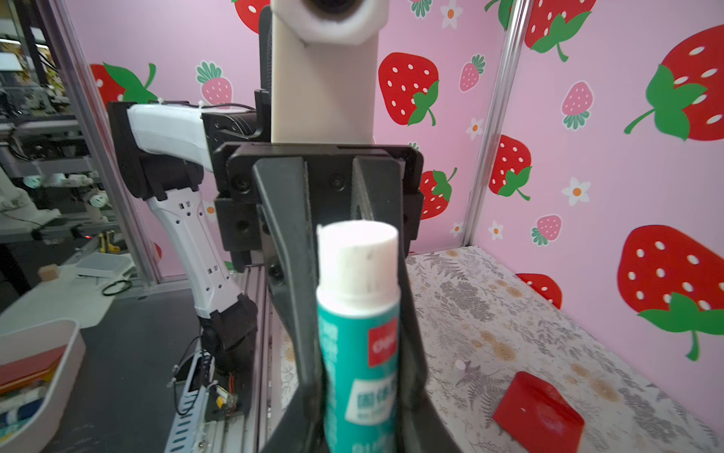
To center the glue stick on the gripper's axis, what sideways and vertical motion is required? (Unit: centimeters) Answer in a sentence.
Shift 0.0 cm right and 3.7 cm up.
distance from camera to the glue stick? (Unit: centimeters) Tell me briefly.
About 5.8 cm.
